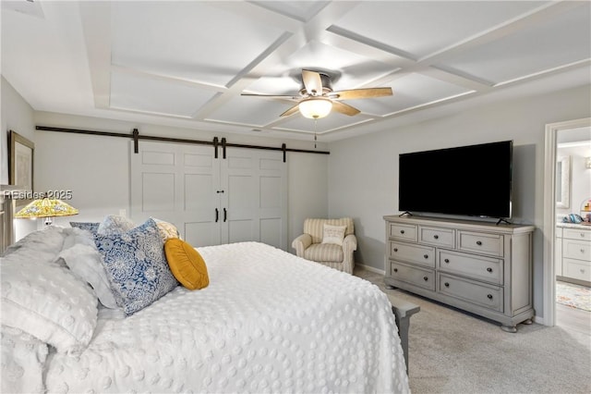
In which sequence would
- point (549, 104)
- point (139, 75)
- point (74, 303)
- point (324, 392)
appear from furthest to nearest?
point (549, 104) → point (139, 75) → point (324, 392) → point (74, 303)

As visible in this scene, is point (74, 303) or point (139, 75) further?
point (139, 75)

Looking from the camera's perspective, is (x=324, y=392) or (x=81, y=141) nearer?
(x=324, y=392)

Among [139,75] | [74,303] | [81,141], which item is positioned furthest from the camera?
[81,141]

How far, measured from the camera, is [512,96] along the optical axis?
3.15 metres

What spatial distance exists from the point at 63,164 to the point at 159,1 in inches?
122

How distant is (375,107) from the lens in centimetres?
357

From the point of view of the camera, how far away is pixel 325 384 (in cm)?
147

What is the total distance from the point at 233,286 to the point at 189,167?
125 inches

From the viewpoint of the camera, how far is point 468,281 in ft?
10.7

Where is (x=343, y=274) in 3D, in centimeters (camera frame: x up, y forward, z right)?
(-52, 206, 33)

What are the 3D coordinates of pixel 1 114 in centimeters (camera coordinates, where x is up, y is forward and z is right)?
(67, 245, -237)

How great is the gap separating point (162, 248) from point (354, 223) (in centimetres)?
407

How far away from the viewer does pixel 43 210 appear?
2.56 metres

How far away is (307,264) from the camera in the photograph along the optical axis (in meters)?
2.32

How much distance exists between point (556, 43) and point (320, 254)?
3455 millimetres

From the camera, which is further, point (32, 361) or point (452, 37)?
point (452, 37)

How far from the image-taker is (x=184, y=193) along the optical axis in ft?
14.9

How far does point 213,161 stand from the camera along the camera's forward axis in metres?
4.78

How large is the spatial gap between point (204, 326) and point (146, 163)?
3540mm

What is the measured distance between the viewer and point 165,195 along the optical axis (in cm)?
441

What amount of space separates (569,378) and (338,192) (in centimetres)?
401

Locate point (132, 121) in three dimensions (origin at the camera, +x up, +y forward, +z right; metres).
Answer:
(1.03, 4.14, -2.22)
